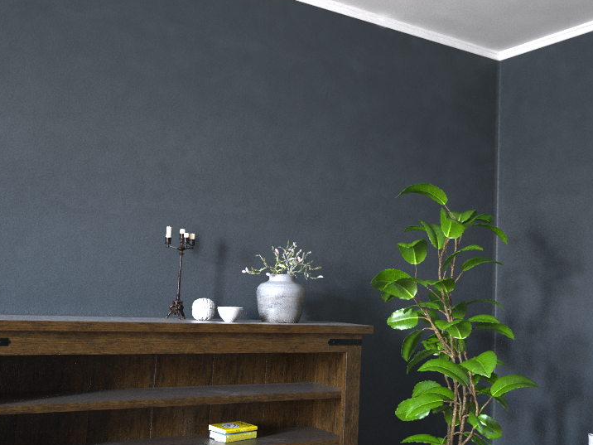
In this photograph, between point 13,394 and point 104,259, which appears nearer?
point 13,394

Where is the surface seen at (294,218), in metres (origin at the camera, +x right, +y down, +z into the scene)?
(-0.01, -0.02, 4.02)

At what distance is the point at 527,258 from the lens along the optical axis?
455 cm

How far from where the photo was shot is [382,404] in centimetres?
425

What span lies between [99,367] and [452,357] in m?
1.65

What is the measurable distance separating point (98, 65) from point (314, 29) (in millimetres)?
1266

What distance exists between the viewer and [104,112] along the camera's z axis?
3.53 m

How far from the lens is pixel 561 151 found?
14.4ft

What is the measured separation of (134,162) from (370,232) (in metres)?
1.44

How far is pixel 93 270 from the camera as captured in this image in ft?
11.4

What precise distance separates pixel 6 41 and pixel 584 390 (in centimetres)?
350

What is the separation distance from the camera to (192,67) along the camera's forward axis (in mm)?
3769

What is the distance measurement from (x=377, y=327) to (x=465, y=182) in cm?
114

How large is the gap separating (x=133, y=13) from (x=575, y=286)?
286 centimetres

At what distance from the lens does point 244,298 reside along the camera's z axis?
3.85m

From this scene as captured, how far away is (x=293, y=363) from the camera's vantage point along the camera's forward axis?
3920 mm

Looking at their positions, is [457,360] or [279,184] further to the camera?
[457,360]

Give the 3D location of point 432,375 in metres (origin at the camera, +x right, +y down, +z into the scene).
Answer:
(0.83, 0.93, 4.46)

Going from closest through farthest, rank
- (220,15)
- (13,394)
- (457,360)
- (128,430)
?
1. (13,394)
2. (128,430)
3. (220,15)
4. (457,360)

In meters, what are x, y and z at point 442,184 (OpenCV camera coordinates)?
(0.92, -0.24, 4.59)

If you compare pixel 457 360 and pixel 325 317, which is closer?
pixel 325 317

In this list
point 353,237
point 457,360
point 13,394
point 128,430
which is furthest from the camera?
point 457,360

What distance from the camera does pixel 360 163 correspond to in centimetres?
427
